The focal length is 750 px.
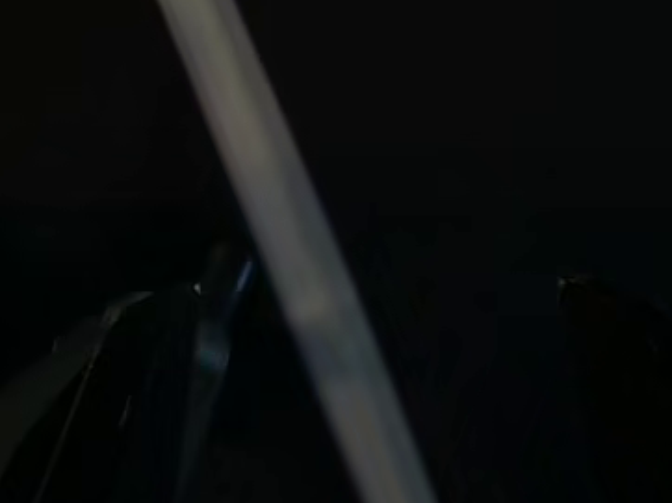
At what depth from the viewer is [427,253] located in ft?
2.099

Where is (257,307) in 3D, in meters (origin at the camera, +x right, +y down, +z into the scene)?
(-0.067, 0.046, 0.643)

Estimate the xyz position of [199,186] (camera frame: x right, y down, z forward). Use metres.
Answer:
(-0.117, -0.057, 0.640)

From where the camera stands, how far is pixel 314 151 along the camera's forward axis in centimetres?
63.8

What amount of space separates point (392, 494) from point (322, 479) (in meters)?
0.060

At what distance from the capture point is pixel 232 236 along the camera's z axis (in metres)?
0.640

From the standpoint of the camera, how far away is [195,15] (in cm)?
63.5

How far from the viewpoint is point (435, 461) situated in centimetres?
64.1

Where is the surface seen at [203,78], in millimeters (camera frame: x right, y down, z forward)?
(-115, -150, 636)

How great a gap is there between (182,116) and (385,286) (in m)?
0.227

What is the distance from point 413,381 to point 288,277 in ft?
0.447

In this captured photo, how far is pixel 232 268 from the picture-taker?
24.97 inches

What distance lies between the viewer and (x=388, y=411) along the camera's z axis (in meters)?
0.641

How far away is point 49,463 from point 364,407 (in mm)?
583

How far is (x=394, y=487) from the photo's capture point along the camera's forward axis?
2.102 feet

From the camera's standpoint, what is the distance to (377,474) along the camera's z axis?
0.641 meters
